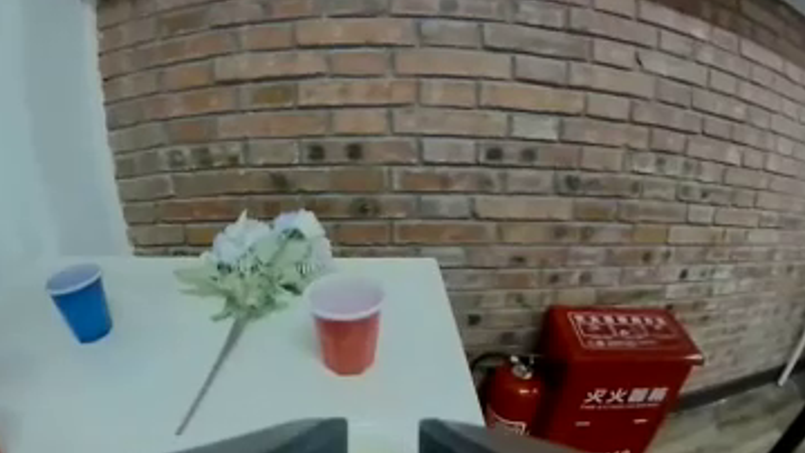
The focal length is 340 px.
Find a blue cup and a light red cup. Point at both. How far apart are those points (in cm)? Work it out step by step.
Blue cup: pixel (79, 292), depth ~ 29.2 cm
Light red cup: pixel (348, 306), depth ~ 29.1 cm
Offset across the image ~ 30.2 cm
Depth offset = 29.2 - 29.1 = 0.1 cm
Total distance = sqrt(offset across the image**2 + depth offset**2) = sqrt(30.2**2 + 0.1**2) = 30.2 cm
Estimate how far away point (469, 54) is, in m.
0.605
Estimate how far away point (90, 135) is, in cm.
60.5
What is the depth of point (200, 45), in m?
0.583
